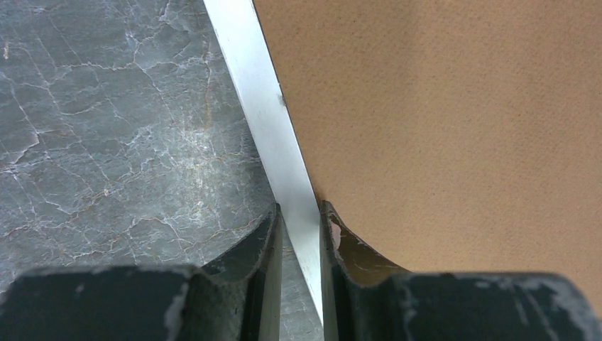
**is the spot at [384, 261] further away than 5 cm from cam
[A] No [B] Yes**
B

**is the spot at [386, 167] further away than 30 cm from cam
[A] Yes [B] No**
B

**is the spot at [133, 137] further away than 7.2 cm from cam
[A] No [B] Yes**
B

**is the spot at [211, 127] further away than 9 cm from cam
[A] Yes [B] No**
A

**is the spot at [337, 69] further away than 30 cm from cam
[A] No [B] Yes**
A

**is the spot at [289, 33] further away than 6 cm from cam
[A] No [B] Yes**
B

